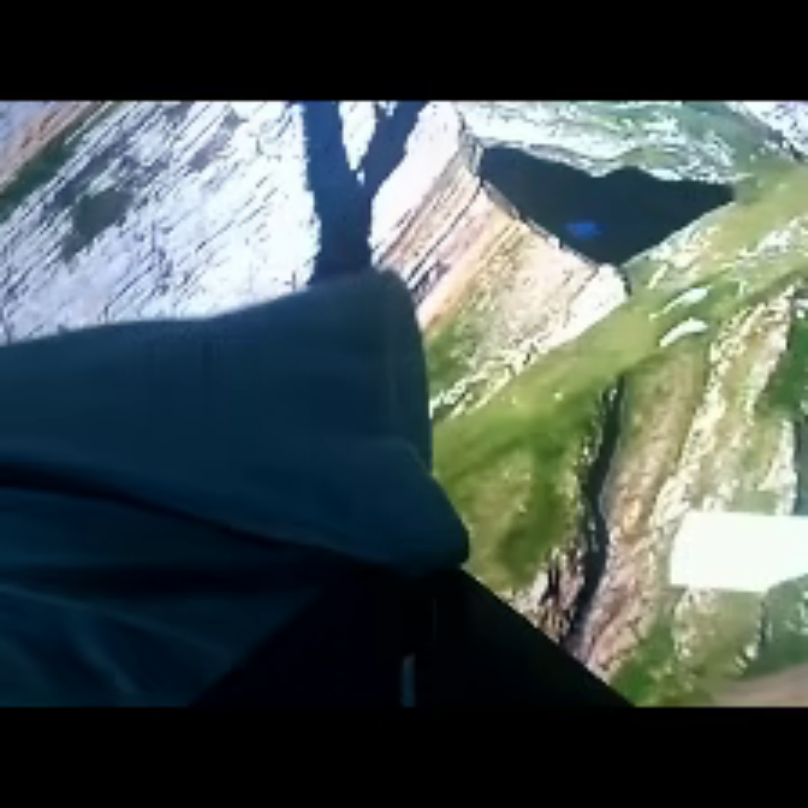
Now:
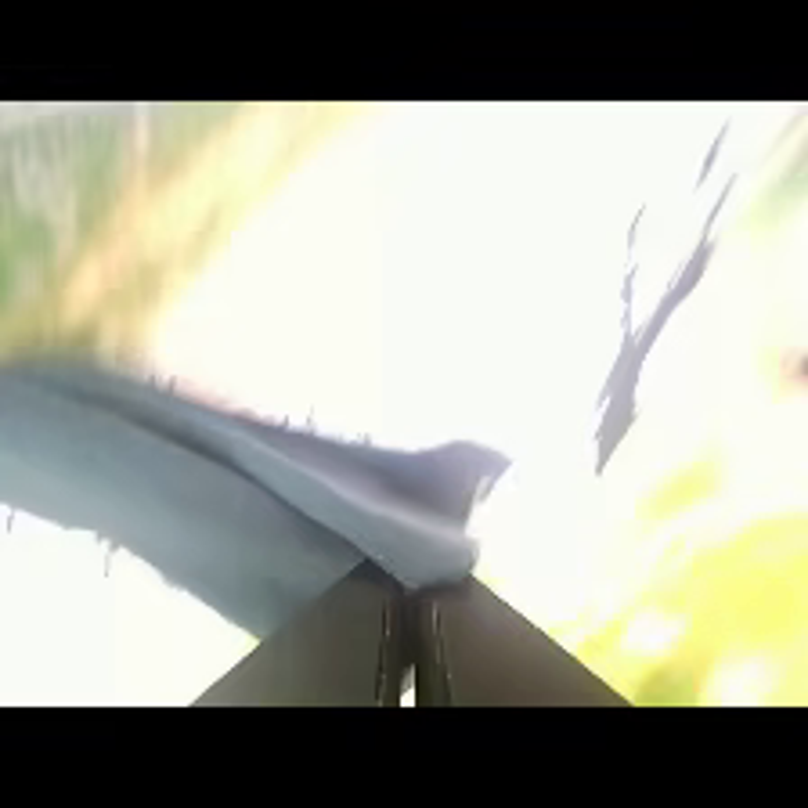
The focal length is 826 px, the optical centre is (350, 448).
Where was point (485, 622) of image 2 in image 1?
on the gripper
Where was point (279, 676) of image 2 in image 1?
on the gripper
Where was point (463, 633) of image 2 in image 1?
on the gripper
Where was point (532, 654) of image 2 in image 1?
on the gripper
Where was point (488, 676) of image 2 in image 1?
on the gripper
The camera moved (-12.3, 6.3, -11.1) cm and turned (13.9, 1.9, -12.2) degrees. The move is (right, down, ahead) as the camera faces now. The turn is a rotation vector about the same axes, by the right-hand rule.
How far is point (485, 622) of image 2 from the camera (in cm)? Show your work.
Same point in image 1: it moves with the camera, so can't triangulate
Depth: about 12.4 cm
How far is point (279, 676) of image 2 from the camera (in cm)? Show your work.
Same point in image 1: it moves with the camera, so can't triangulate
Depth: about 10.6 cm
